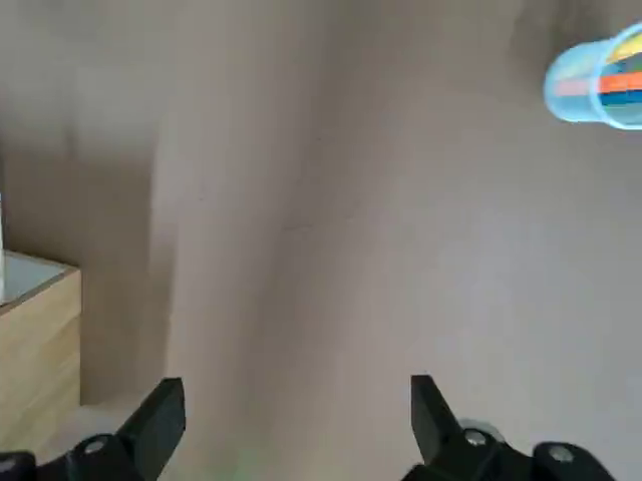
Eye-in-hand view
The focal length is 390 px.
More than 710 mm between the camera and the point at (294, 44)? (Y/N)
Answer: N
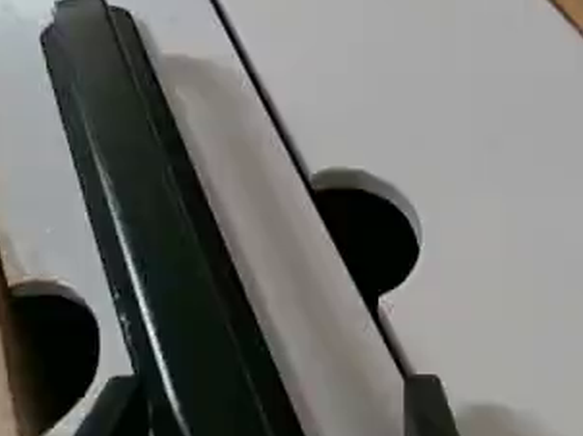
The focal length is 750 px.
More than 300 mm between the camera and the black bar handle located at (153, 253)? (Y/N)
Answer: N
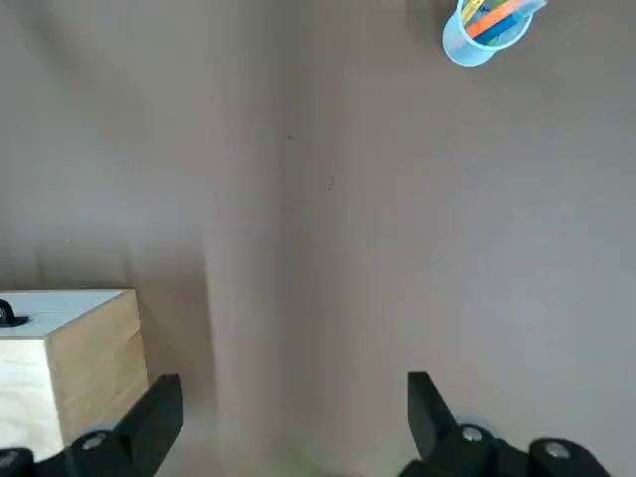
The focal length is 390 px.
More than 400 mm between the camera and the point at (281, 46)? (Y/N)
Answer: Y
